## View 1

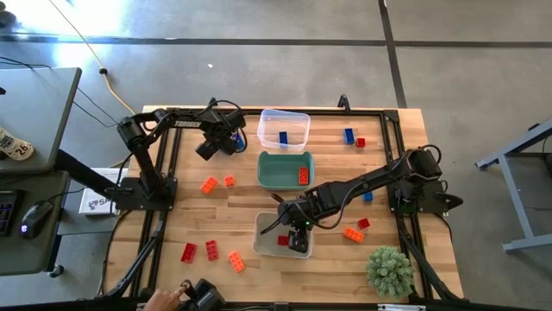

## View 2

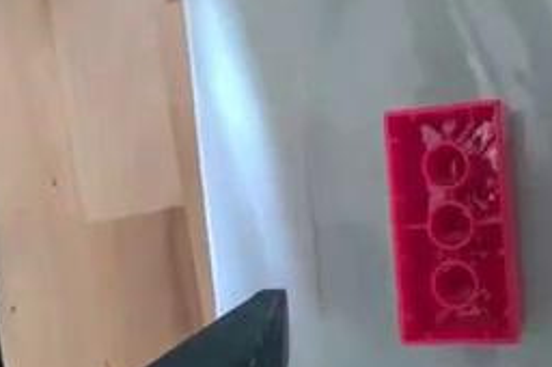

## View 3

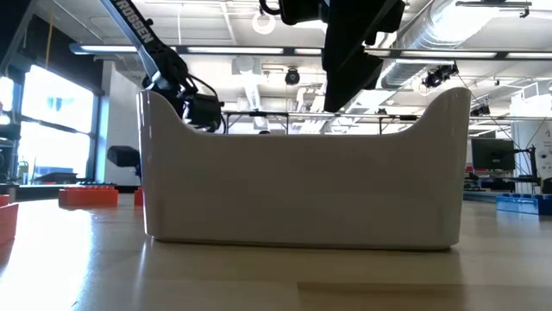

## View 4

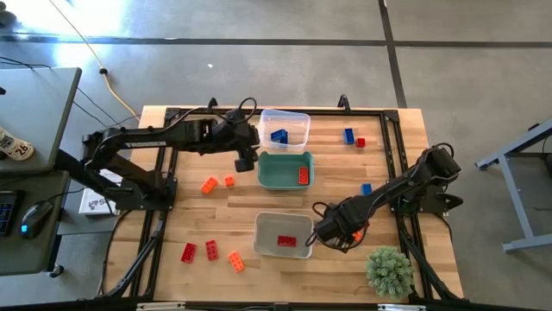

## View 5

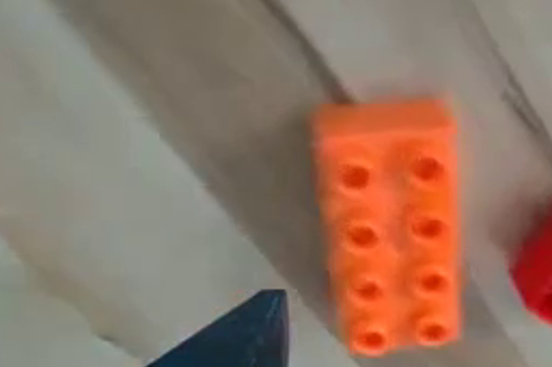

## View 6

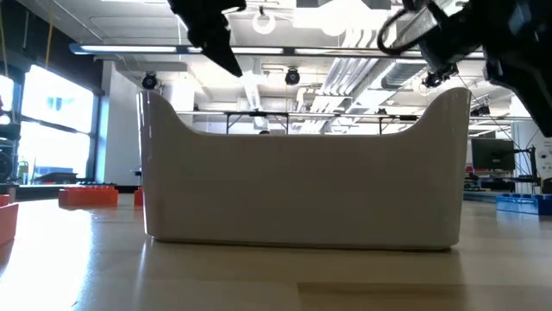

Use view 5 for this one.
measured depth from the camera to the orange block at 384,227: 0.167 m
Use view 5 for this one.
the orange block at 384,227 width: 0.032 m
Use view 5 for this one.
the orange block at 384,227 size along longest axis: 0.065 m
